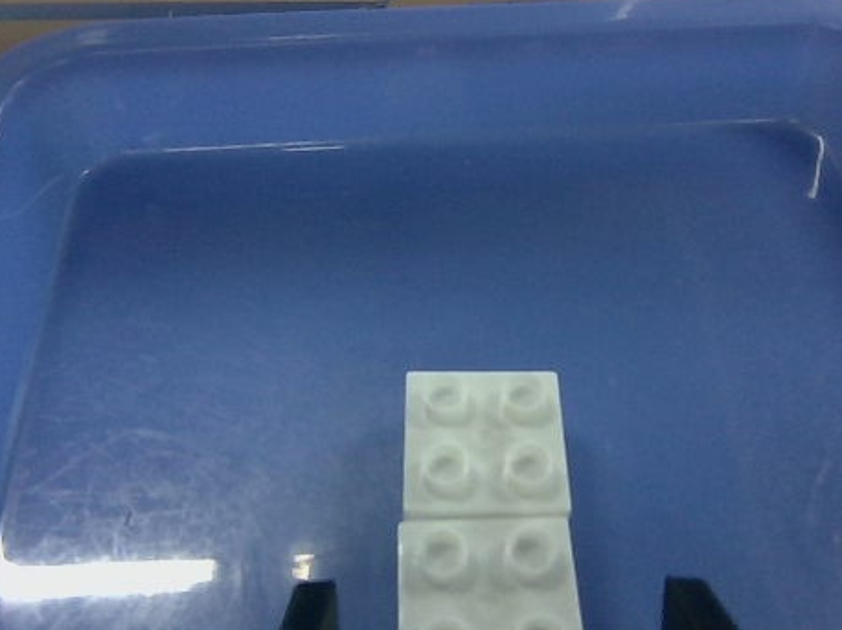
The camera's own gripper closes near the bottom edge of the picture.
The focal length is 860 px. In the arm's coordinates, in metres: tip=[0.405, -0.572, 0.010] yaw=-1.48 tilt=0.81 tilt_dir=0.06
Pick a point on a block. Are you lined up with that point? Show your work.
Block: at (491, 627)
Spot straight below the gripper: (498, 623)
Gap right in the picture ≈ -0.001 m
Gap up in the picture ≈ -0.005 m
Picture right, in the arm's axes = (cos(yaw), sin(yaw)) = (cos(-1.48), sin(-1.48)) = (0.091, -0.996)
Picture up, in the arm's axes = (-sin(yaw), cos(yaw)) = (0.996, 0.091)
Move = gap right × picture right + gap up × picture up = -0.001 × (0.091, -0.996) + (-0.005) × (0.996, 0.091) = (-0.005, 0.001) m
Target = tip + move = (0.405, -0.572) + (-0.005, 0.001) = (0.400, -0.571) m
Distance to move = √((-0.005)² + 0.001²) = 0.005 m
Lined up (within 0.02 m)? 0.005 < 0.02, so yes
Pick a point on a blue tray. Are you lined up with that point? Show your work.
Blue tray: at (188, 237)
Spot straight below the gripper: (498, 623)
Gap right in the picture ≈ -0.077 m
Gap up in the picture ≈ 0.107 m
Picture right, in the arm's axes = (cos(yaw), sin(yaw)) = (cos(-1.48), sin(-1.48)) = (0.091, -0.996)
Picture up, in the arm's axes = (-sin(yaw), cos(yaw)) = (0.996, 0.091)
Move = gap right × picture right + gap up × picture up = -0.077 × (0.091, -0.996) + 0.107 × (0.996, 0.091) = (0.100, 0.086) m
Target = tip + move = (0.405, -0.572) + (0.100, 0.086) = (0.505, -0.486) m
Distance to move = √(0.100² + 0.086²) = 0.132 m
Lined up (within 0.02 m)? 0.132 ≥ 0.02, so no
